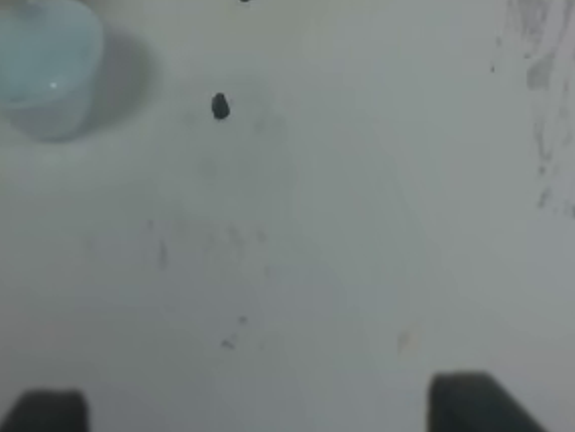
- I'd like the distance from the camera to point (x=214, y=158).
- 47.1 centimeters.
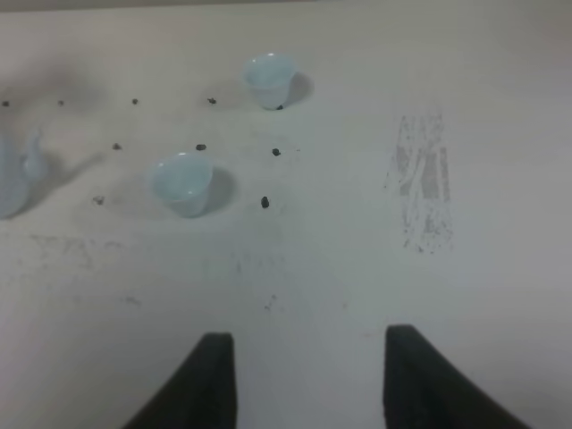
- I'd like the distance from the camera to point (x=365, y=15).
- 67.2 centimeters.
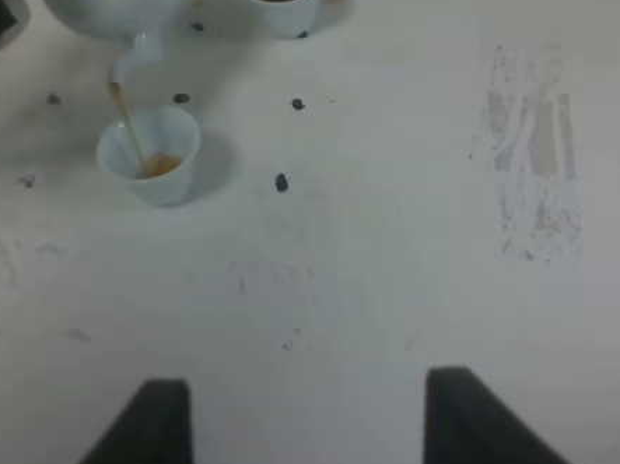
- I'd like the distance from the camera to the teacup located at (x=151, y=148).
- 48.5 centimeters.
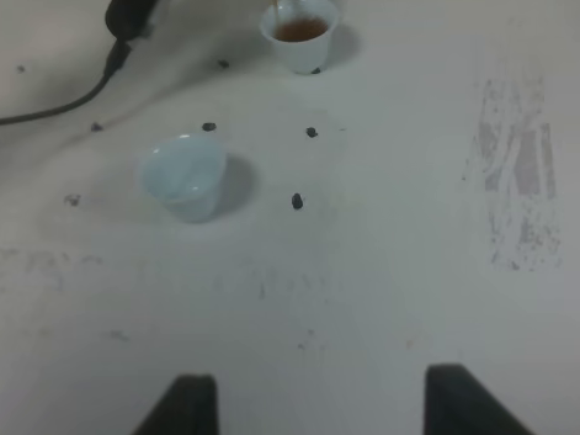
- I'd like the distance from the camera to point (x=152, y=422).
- 9.7 centimeters.
